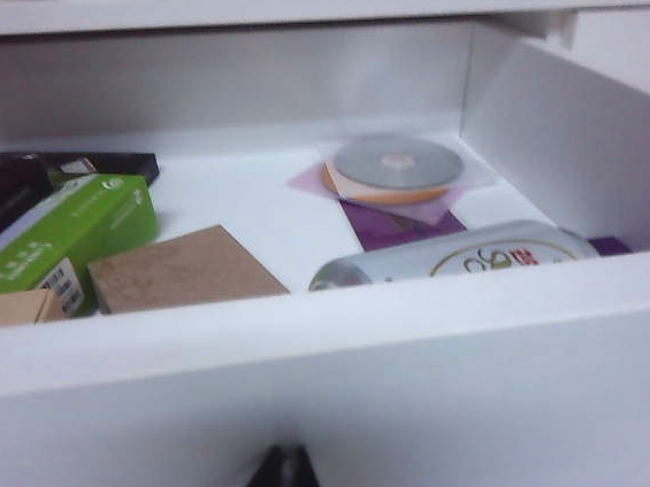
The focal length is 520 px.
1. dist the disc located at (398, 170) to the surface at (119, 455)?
404 millimeters.
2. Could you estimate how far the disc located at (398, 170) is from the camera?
469 millimeters.
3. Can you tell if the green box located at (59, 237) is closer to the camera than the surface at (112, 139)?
Yes.
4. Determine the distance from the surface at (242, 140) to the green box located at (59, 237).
255 millimeters.
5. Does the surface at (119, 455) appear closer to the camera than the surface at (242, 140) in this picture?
Yes.
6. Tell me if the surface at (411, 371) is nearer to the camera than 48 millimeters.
No.
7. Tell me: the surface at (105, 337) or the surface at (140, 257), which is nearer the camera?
The surface at (105, 337).
